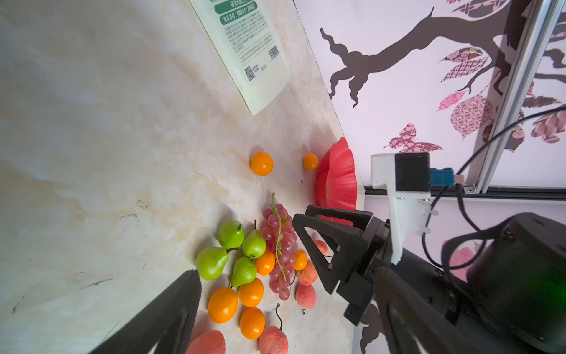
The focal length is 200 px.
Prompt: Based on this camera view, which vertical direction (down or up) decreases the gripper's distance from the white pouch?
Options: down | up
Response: up

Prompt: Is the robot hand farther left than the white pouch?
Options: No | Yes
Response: No

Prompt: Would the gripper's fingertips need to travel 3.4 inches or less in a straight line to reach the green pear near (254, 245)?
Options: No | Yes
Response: No

